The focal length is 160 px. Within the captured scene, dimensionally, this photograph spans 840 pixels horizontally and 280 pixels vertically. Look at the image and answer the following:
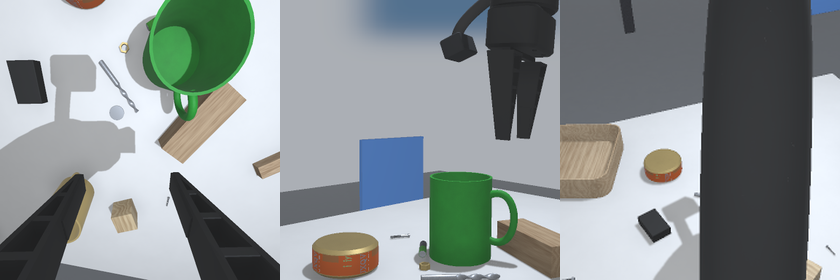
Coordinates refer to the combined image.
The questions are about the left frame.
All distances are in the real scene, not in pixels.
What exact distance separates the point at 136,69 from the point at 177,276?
525mm

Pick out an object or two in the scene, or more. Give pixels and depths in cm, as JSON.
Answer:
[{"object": "block", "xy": [203, 124], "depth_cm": 24.0}, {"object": "mug", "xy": [197, 47], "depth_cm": 23.5}, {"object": "box", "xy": [27, 81], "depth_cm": 22.5}, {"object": "nut", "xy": [120, 47], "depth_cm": 22.7}, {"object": "coin", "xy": [116, 112], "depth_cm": 26.6}]

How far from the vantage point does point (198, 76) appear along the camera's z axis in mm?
219

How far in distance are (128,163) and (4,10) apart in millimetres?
300

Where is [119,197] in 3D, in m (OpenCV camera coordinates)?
(-0.045, 0.122, 0.333)

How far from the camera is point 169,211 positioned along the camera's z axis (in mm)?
352

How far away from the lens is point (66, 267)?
1.669 meters

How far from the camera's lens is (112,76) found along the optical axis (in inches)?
9.43

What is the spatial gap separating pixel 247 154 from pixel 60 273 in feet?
7.516

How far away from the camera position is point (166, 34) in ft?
0.744

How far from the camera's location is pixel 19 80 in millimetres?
224

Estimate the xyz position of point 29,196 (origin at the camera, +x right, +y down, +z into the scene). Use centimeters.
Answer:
(-24.0, 12.1, 32.5)

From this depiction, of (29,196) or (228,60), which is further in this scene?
(29,196)

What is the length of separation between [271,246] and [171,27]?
1.709ft

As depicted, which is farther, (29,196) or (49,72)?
(29,196)

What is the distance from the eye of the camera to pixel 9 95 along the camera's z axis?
24.9 cm

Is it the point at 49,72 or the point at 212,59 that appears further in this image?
the point at 49,72

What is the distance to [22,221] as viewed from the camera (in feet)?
1.146
